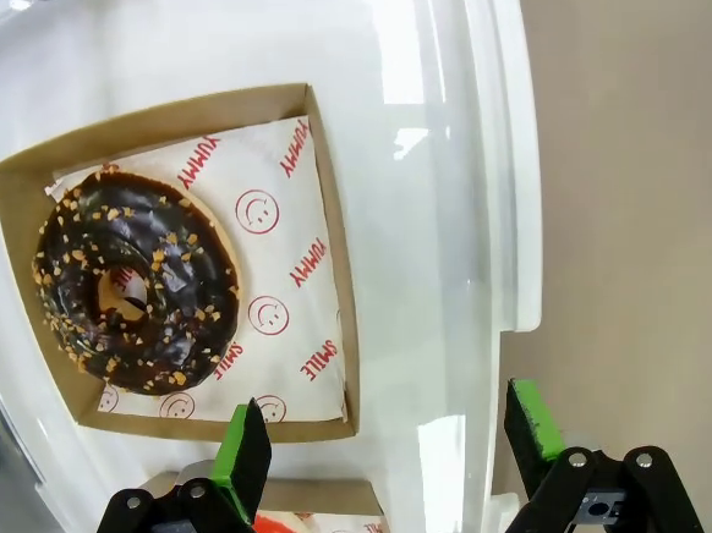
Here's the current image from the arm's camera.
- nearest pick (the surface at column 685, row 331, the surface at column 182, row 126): the surface at column 182, row 126
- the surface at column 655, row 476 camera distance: 8.2 cm
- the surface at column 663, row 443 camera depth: 20.9 cm
